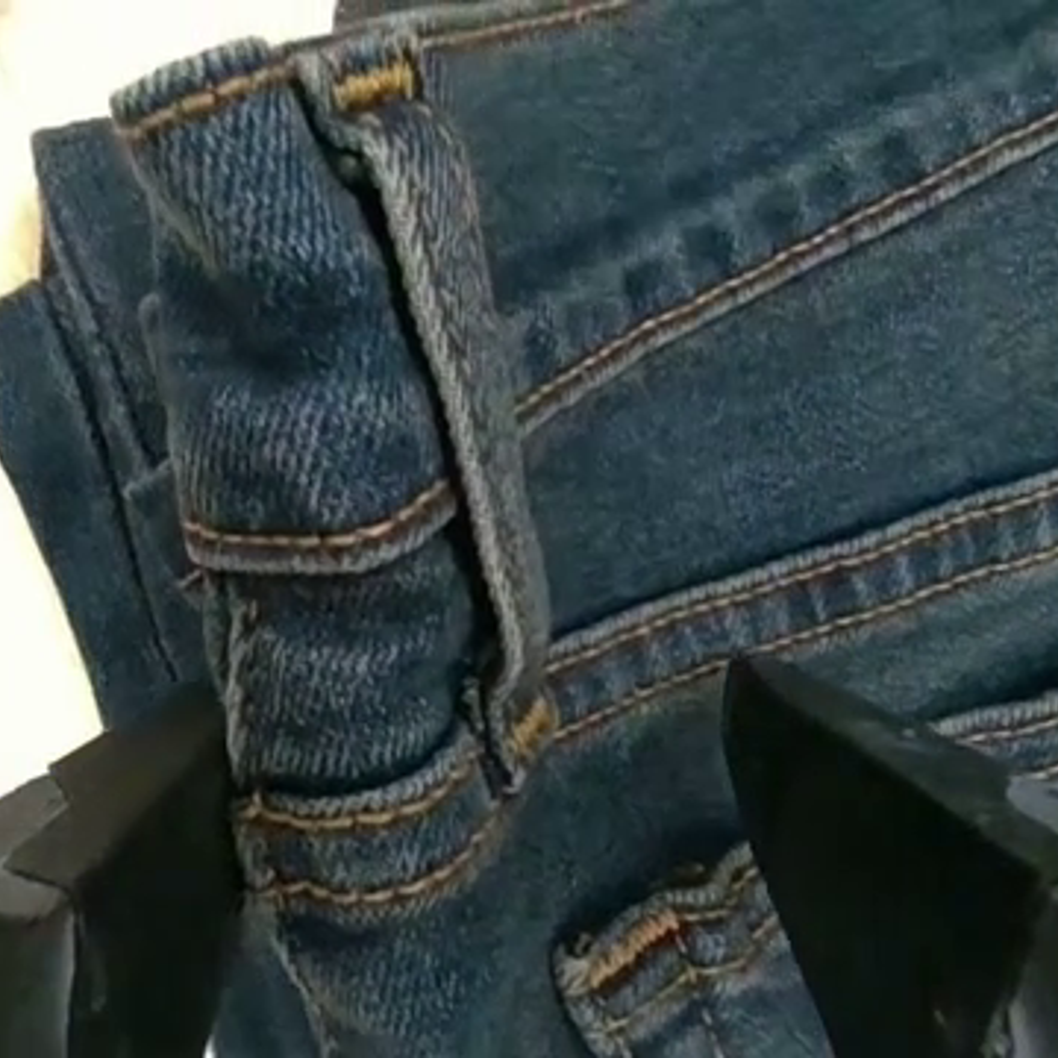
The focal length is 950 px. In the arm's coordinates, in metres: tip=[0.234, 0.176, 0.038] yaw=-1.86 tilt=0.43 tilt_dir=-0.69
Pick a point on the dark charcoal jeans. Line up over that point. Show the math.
Dark charcoal jeans: pixel (603, 342)
Spot straight below the gripper: (492, 695)
Gap right in the image ≈ 0.012 m
Gap up in the image ≈ 0.041 m
Image right, in the arm's axes = (cos(yaw), sin(yaw)) = (cos(-1.86), sin(-1.86)) = (-0.285, -0.958)
Image up, in the arm's axes = (-sin(yaw), cos(yaw)) = (0.958, -0.285)
Move = gap right × image right + gap up × image up = 0.012 × (-0.285, -0.958) + 0.041 × (0.958, -0.285) = (0.036, -0.023) m
Goal = tip + move = (0.234, 0.176) + (0.036, -0.023) = (0.270, 0.153) m
Length of the move = √(0.036² + (-0.023)²) = 0.043 m
Lined up before moving (within 0.02 m)? 0.043 ≥ 0.02, so no
